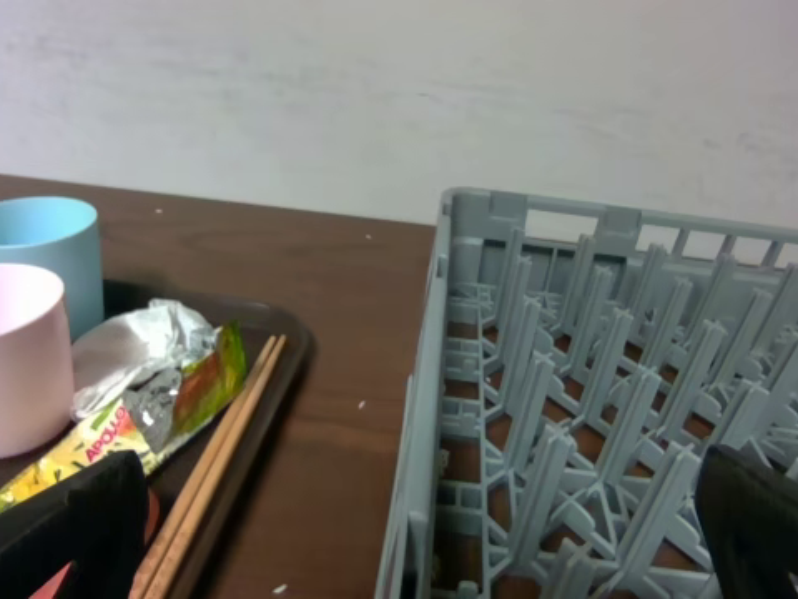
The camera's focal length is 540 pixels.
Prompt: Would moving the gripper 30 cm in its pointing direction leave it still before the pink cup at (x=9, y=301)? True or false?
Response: false

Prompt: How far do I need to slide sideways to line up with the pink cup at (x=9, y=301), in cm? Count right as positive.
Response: -22.4

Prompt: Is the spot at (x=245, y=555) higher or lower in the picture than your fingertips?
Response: lower

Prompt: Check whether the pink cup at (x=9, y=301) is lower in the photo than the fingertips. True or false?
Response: false

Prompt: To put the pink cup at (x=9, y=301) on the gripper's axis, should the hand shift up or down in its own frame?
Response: down

